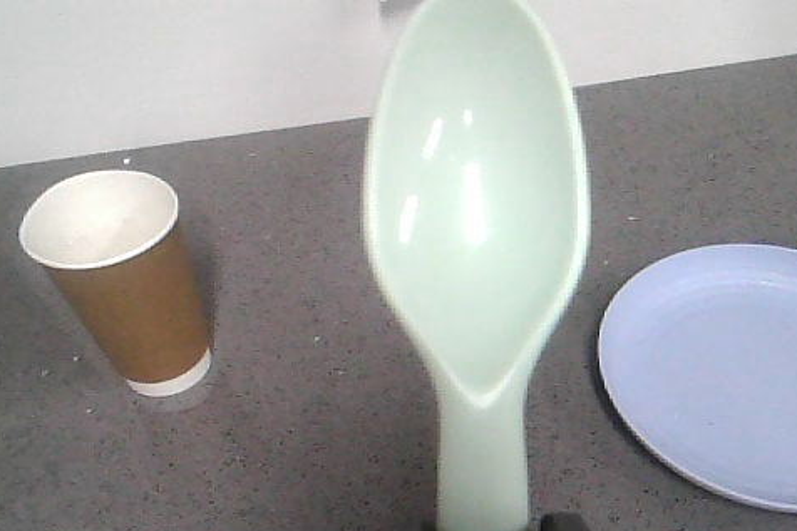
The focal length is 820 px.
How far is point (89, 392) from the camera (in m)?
0.561
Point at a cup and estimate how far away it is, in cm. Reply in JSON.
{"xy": [101, 230], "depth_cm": 51.9}
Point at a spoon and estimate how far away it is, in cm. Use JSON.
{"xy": [476, 196], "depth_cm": 13.8}
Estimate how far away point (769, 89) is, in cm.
80.3
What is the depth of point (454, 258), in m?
0.133
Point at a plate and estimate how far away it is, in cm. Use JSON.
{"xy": [766, 369], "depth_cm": 55.7}
